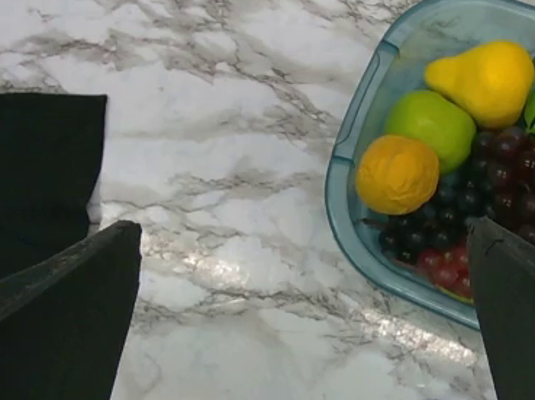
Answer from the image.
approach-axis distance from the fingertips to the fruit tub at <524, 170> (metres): 0.172
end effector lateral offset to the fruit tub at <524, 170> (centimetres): right: 15.0
